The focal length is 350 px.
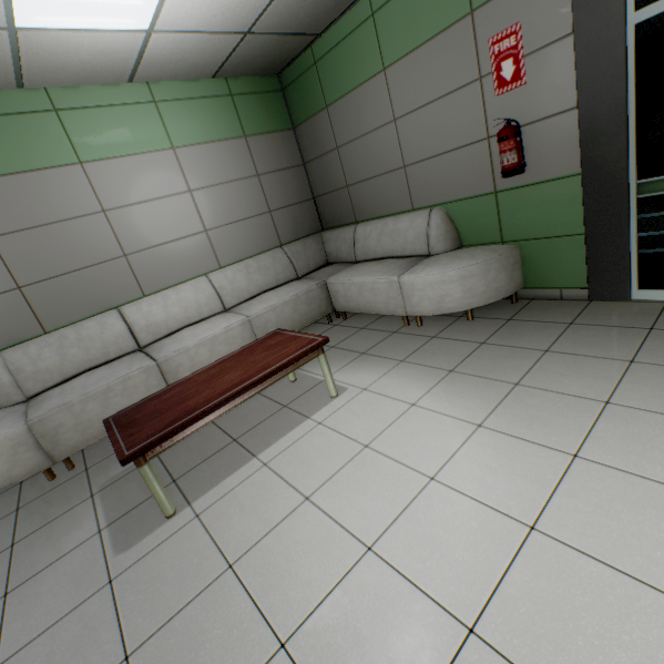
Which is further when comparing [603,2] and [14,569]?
[603,2]

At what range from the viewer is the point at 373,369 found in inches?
128

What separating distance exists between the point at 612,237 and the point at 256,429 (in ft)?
10.9

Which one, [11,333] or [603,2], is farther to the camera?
[11,333]

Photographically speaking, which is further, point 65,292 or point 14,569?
point 65,292

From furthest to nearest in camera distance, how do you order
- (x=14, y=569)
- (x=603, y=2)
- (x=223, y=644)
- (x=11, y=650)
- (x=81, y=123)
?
(x=81, y=123) > (x=603, y=2) > (x=14, y=569) > (x=11, y=650) > (x=223, y=644)

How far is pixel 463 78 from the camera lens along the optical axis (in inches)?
128

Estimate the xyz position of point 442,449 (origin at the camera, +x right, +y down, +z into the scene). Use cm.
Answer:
(65, 68, 210)

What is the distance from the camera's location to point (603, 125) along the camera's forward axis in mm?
2703

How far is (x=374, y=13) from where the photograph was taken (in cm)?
359

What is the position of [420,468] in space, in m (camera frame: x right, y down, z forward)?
(0.50, 0.76, 2.02)

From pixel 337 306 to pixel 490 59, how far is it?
2886 mm

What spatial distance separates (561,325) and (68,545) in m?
3.95

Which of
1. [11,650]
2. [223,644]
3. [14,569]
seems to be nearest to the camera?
[223,644]

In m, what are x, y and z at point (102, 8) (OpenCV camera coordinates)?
(-1.72, -2.42, 2.56)

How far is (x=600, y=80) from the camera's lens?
103 inches

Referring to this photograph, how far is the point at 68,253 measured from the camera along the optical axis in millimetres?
3603

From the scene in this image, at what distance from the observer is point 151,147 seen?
3.99 meters

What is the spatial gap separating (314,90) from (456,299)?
132 inches

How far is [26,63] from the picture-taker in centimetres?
290

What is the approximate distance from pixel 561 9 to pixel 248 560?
4171 millimetres

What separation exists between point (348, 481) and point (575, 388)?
5.02 feet

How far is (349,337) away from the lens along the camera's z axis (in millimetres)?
4125
